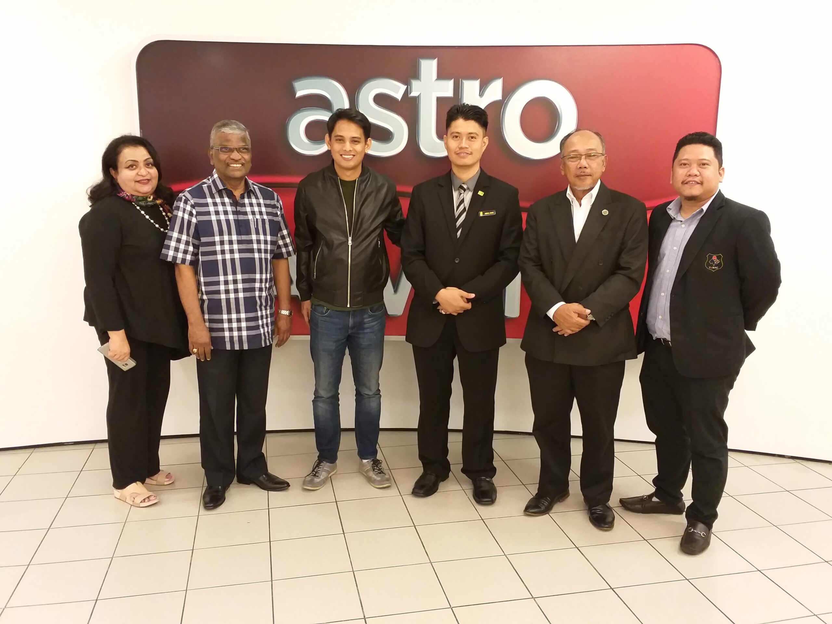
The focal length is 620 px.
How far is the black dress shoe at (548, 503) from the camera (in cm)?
284.4
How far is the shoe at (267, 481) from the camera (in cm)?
298.8
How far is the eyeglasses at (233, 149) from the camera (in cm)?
263.5
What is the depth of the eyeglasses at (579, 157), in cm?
241.2
